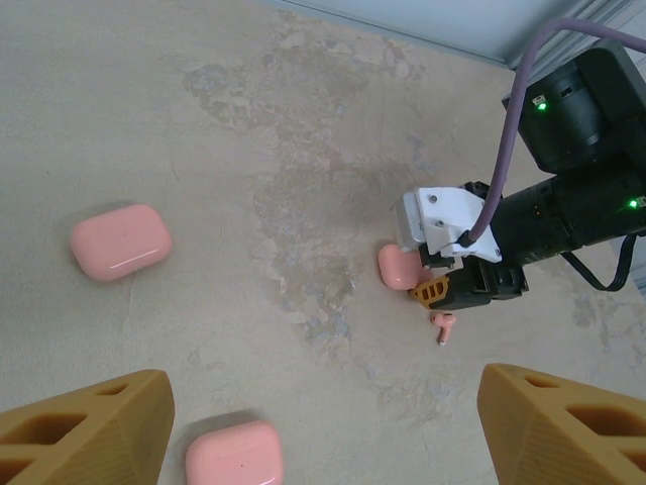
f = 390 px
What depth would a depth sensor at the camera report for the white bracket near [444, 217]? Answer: 281 mm
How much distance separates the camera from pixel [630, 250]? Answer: 274 mm
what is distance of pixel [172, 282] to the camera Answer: 287 mm
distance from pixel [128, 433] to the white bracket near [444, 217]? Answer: 249 mm
